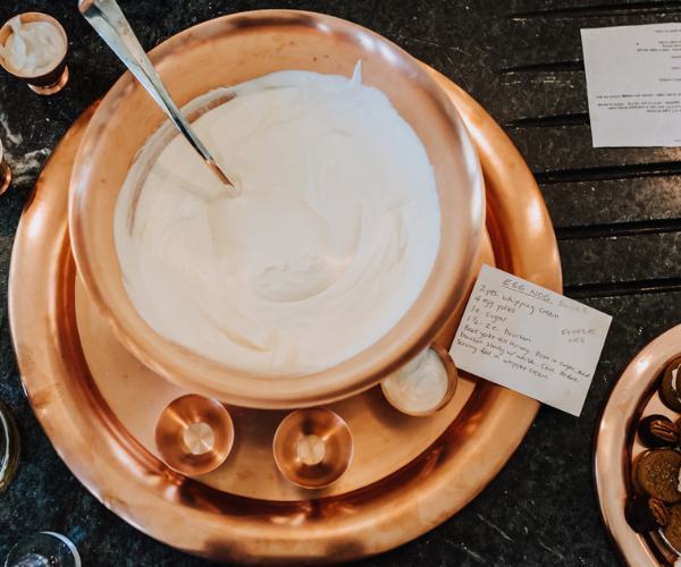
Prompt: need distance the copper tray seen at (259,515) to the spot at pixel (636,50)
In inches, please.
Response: 23.4 in

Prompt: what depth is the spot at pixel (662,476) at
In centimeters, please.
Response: 68.5 cm

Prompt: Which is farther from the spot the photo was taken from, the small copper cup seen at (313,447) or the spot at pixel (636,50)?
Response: the spot at pixel (636,50)

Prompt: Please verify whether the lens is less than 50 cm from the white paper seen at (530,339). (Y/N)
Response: N

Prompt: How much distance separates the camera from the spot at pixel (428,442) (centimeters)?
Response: 68.0 cm

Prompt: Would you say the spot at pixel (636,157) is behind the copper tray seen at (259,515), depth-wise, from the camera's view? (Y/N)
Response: Y

